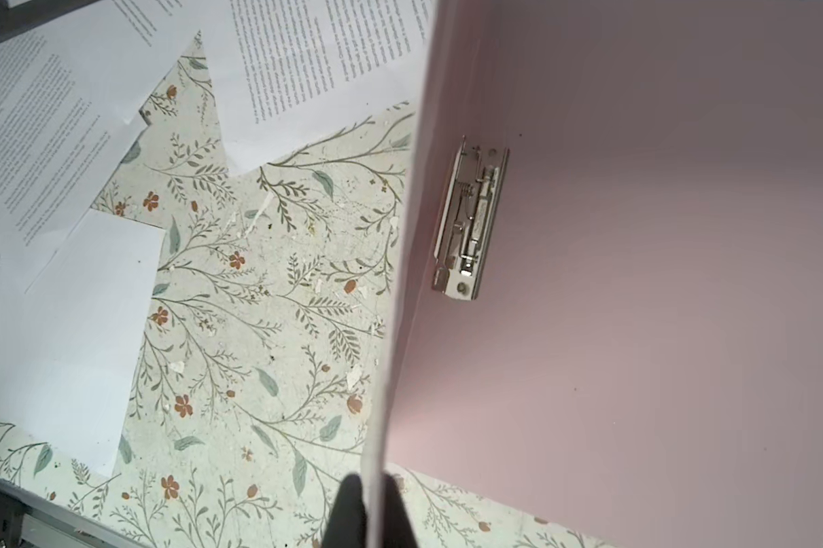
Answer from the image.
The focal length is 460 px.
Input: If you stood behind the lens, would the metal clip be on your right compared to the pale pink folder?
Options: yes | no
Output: no
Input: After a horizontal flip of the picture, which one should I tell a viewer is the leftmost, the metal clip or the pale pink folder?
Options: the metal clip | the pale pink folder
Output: the pale pink folder
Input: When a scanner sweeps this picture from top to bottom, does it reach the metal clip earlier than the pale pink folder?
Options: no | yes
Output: yes
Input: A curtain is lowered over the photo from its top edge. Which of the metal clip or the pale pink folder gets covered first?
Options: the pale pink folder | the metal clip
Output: the metal clip
